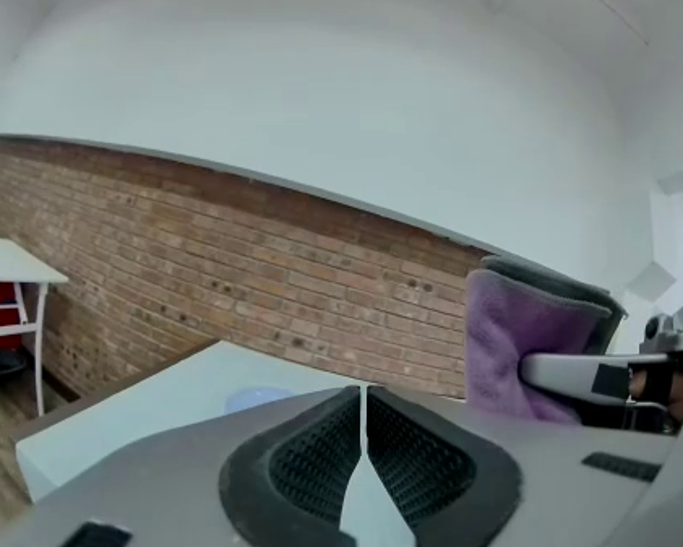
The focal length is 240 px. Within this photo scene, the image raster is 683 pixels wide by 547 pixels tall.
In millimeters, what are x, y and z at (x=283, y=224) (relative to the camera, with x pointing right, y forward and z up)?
(-241, 979, 199)

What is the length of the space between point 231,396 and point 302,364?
1.315 feet

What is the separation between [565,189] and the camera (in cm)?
87.3

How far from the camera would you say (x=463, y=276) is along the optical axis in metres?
1.007

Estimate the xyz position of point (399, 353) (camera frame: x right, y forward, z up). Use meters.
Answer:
(0.238, 0.966, -0.331)

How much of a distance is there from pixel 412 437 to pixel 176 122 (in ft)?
4.150

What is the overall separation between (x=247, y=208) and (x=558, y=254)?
142.3cm

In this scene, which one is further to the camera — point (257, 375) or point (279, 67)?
point (279, 67)

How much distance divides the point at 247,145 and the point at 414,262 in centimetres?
82.1

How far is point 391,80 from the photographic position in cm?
85.6

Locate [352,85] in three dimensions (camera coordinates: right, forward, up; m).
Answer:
(0.036, 0.861, 0.786)

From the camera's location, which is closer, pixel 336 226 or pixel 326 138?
pixel 326 138

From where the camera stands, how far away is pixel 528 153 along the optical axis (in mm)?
864

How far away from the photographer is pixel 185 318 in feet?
3.052

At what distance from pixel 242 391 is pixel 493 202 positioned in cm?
112.2

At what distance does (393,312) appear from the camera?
3.210 feet

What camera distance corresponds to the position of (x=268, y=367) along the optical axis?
0.826m

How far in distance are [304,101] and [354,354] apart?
104.7 cm

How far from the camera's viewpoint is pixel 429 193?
86.8cm

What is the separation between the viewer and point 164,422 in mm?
377
